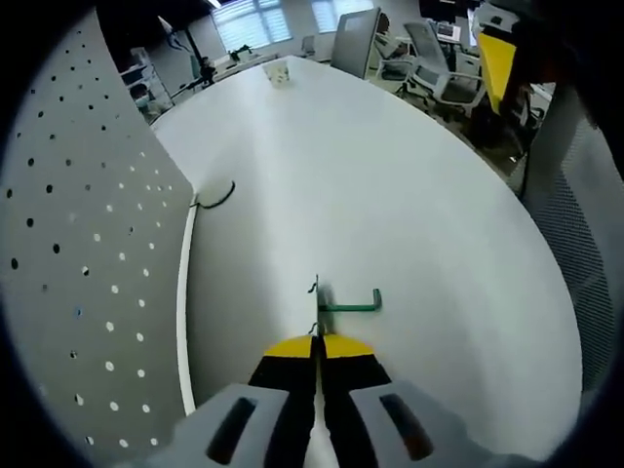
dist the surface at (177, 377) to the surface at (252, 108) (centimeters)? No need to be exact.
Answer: Looks like 49 cm.
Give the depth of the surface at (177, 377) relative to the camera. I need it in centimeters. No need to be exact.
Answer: Roughly 10 cm.
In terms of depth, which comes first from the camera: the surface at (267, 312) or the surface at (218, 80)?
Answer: The surface at (267, 312) is in front.
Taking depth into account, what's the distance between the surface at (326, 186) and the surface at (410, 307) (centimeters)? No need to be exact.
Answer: 13 cm or so.
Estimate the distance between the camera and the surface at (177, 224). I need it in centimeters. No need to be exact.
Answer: Looks like 18 cm.
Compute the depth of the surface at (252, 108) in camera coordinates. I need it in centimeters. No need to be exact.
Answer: Depth: 39 cm.
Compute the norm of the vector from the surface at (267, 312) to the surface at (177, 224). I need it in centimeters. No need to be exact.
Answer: About 13 cm apart.
